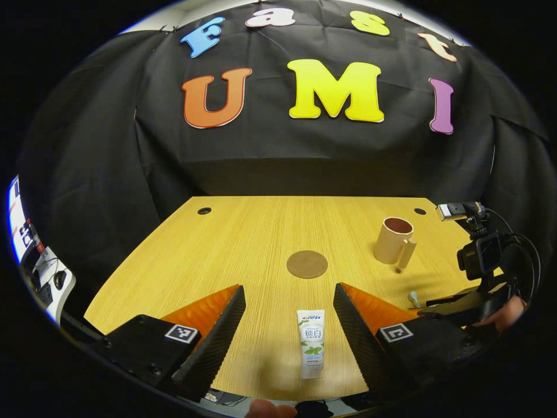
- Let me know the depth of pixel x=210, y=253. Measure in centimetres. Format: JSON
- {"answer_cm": 40.6}
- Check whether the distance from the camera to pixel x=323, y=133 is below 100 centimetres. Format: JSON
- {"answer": true}
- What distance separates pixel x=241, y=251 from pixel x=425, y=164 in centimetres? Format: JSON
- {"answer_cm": 78.3}
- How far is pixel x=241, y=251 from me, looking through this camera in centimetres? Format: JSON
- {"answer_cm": 41.6}
